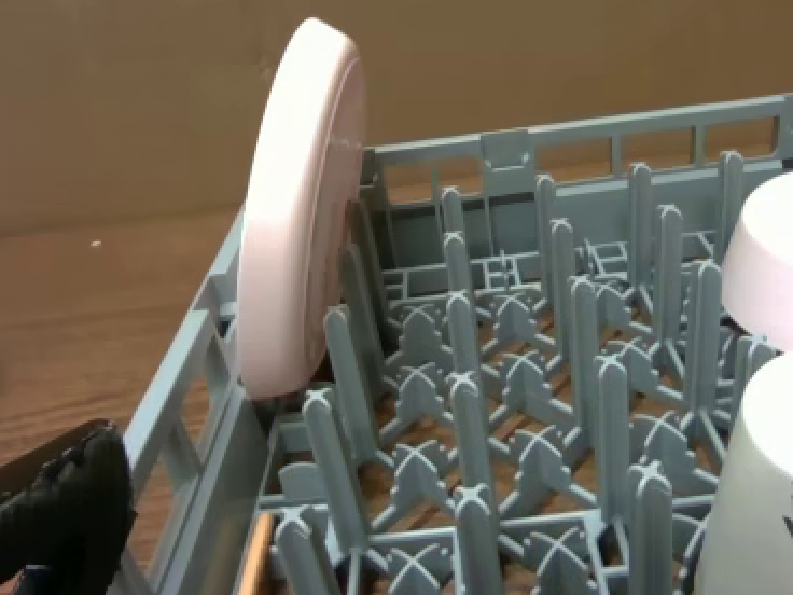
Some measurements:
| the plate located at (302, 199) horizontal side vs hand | left |
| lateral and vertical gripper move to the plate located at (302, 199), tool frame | 6.0 cm to the left, then 3.4 cm down |
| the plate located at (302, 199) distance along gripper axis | 16.7 cm |
